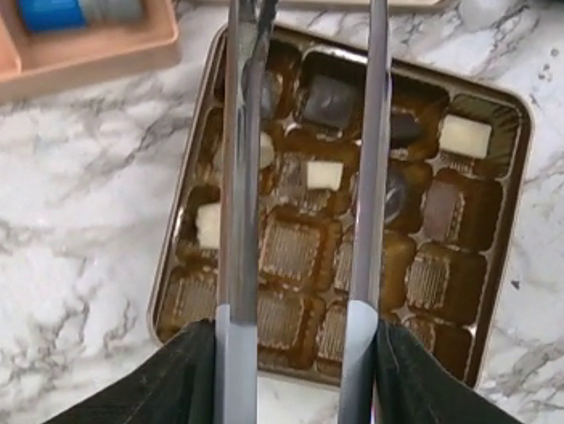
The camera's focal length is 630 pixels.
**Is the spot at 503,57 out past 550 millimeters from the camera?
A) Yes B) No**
B

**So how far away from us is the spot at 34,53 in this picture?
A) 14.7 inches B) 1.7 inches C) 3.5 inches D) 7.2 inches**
A

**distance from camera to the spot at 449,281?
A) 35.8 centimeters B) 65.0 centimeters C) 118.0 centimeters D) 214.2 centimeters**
A

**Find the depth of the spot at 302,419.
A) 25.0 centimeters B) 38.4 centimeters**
B

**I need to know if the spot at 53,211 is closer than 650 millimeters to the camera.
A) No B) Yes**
B

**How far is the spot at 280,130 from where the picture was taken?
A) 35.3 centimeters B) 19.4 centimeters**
A

